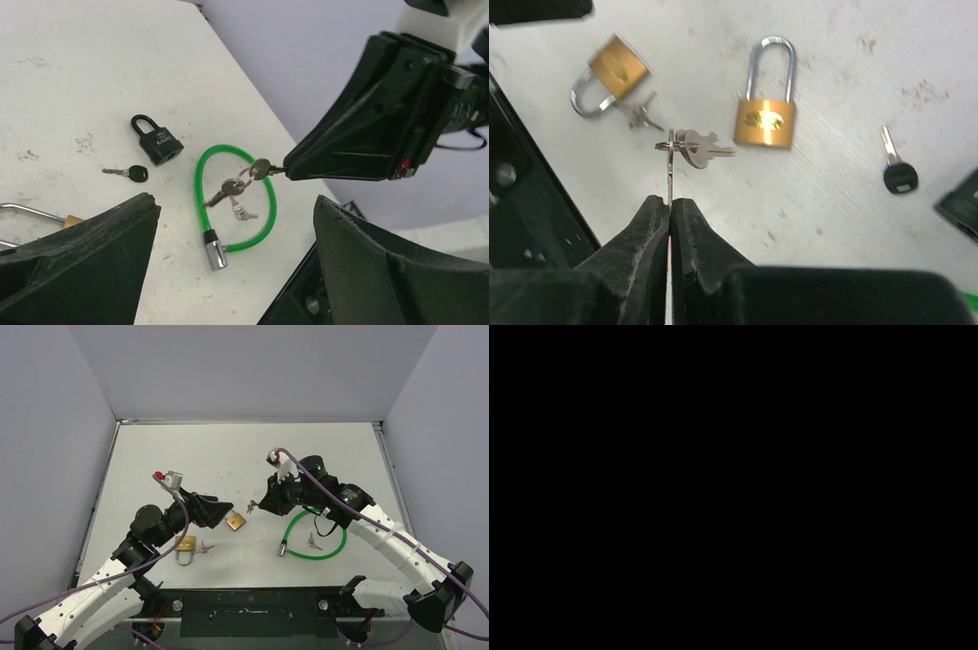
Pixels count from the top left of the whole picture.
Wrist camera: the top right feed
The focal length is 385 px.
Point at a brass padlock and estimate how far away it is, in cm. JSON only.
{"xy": [766, 122], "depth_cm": 37.8}
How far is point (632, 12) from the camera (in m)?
0.474
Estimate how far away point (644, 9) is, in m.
0.468
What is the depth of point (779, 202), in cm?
37.7
